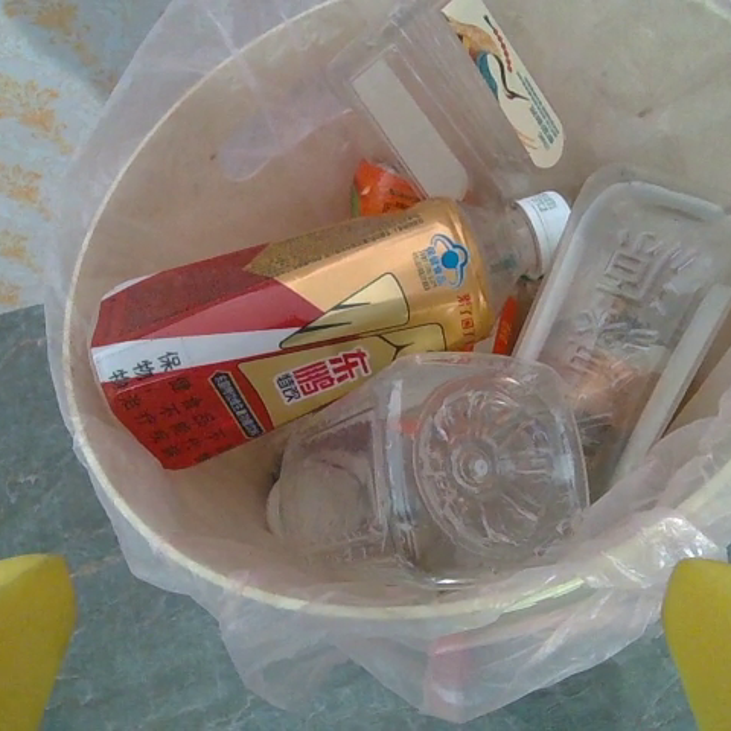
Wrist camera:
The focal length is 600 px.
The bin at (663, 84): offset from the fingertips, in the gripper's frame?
right: 117 mm / up: 69 mm / forward: 189 mm
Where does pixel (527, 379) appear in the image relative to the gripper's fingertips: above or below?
above
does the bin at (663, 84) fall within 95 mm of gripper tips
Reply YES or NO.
NO
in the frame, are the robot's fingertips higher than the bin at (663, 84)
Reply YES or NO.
NO
